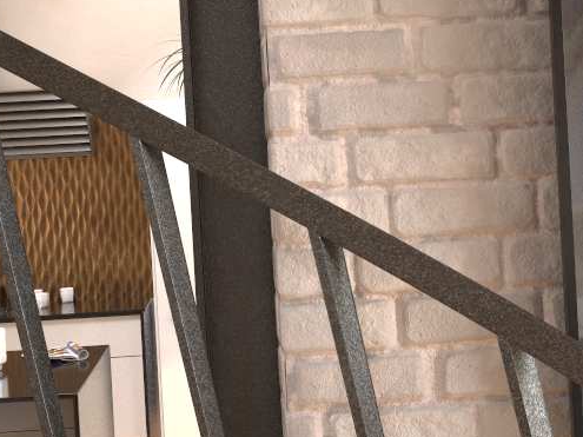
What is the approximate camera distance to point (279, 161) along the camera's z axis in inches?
53.7

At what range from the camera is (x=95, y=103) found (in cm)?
129

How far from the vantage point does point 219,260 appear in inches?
60.0

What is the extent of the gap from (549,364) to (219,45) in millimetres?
657

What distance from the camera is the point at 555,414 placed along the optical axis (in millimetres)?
1402

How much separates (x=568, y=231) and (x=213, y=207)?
0.50 meters

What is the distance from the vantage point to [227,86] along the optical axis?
1515 mm

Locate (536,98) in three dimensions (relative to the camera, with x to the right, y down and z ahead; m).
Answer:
(0.32, -0.16, 1.39)

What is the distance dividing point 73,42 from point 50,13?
0.22 meters

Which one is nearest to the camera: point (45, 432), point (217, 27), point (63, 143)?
point (45, 432)

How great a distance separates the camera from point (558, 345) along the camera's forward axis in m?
1.18

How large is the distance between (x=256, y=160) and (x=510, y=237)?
0.38 metres

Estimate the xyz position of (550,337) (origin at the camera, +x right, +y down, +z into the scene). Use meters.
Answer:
(0.29, 0.13, 1.18)

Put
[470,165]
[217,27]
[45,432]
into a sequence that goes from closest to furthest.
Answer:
[45,432] → [470,165] → [217,27]

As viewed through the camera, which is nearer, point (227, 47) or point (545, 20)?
point (545, 20)

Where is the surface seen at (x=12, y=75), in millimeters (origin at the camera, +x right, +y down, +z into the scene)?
(-1620, -826, 5963)

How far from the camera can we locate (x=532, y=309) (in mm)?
1395

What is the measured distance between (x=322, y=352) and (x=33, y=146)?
482 centimetres

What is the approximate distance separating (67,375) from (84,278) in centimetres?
236

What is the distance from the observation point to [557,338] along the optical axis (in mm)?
1178

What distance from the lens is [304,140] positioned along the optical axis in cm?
137

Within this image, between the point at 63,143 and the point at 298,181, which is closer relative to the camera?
the point at 298,181
